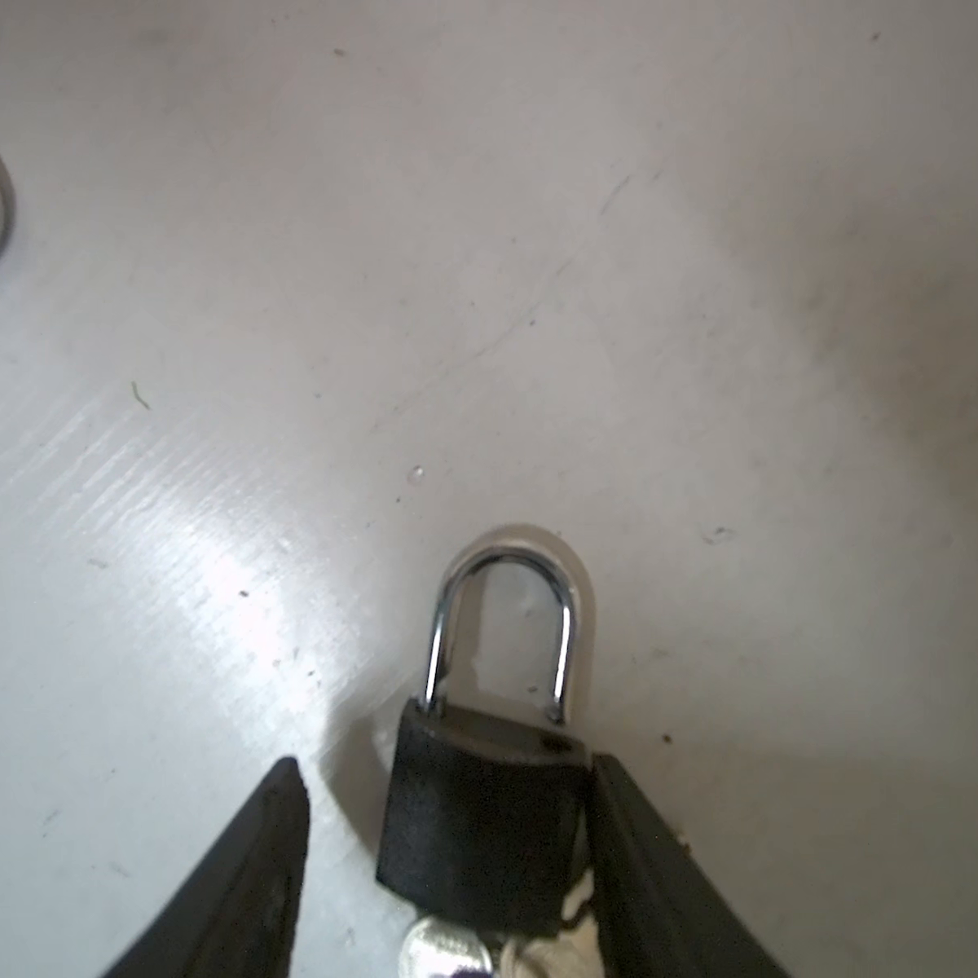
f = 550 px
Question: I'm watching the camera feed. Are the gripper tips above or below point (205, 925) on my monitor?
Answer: Above

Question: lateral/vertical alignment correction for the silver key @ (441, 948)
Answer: Left 0 mm, down 30 mm

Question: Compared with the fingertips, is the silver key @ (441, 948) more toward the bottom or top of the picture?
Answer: Bottom

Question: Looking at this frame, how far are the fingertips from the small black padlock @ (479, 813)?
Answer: 8 mm

